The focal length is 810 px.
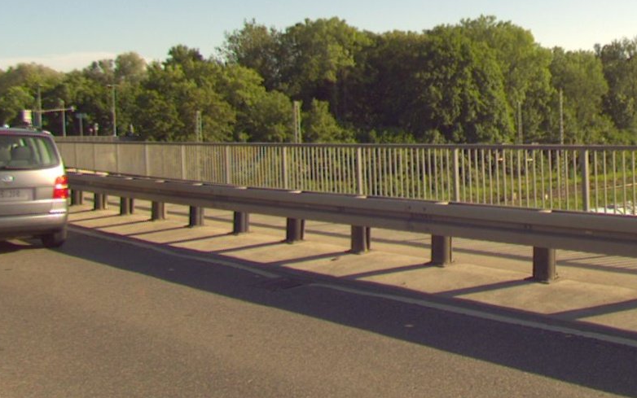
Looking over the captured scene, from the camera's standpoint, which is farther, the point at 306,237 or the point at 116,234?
the point at 116,234

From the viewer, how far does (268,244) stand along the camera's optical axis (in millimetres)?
10384

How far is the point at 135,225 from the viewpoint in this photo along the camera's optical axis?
1339cm

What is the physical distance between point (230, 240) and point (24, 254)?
2.48m

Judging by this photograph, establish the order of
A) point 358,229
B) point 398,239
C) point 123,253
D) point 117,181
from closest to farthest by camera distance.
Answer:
1. point 358,229
2. point 398,239
3. point 123,253
4. point 117,181

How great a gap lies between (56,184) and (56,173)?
0.13 meters

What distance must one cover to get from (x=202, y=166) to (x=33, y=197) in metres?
8.49

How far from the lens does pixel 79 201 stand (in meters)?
10.4

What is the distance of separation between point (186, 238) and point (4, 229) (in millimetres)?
2469

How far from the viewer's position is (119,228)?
1330 centimetres

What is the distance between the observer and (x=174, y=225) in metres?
12.9

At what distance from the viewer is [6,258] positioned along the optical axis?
11.0 meters

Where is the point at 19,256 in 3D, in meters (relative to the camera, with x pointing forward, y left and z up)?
(11.01, 3.59, -0.65)

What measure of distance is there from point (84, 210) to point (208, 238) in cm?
165

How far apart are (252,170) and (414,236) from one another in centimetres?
726

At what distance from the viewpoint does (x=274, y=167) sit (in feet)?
53.4

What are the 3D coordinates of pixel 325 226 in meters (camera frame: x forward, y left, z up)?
(11.43, -0.13, -0.36)

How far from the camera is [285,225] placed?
11.9 meters

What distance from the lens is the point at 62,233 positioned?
402 inches

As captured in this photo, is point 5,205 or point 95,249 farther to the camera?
point 95,249

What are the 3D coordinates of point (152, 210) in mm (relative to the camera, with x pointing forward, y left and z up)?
(13598, 2519, -134)

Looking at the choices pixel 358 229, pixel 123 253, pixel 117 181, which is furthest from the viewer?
pixel 117 181
